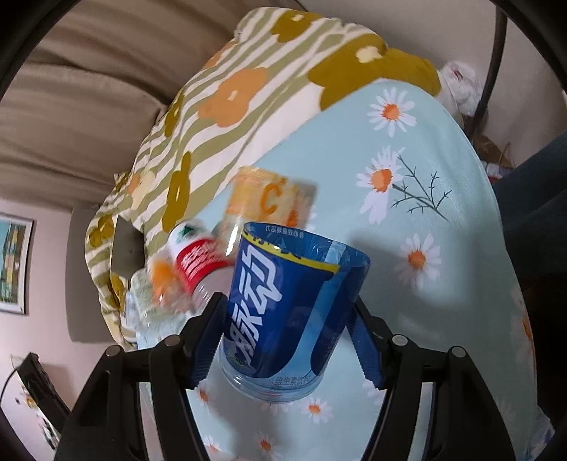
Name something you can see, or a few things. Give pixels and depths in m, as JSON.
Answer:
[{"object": "daisy tablecloth", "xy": [407, 284], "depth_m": 0.152}, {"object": "blue cut-bottle cup", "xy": [283, 312], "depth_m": 0.081}]

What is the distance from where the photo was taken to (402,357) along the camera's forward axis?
0.204 ft

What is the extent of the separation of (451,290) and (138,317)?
0.473 m

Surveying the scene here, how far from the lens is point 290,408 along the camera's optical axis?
0.191 m

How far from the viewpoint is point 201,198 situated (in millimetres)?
582

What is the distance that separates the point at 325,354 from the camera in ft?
0.312

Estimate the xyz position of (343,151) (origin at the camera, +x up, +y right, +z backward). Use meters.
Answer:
(0.089, 0.059, -0.197)

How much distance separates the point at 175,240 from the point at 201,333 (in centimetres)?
18.8

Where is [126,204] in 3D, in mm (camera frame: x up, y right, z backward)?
(209, -888, -983)

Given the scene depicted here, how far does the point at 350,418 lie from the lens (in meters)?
0.154

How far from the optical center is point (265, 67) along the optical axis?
0.547 m

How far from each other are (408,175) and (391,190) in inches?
0.84

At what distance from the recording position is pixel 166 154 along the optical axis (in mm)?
868

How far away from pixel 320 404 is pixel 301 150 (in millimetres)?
272

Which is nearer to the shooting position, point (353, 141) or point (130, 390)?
point (130, 390)

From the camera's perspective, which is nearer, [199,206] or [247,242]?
[247,242]

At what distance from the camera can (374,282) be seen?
168 mm

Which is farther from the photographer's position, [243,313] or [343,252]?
[343,252]
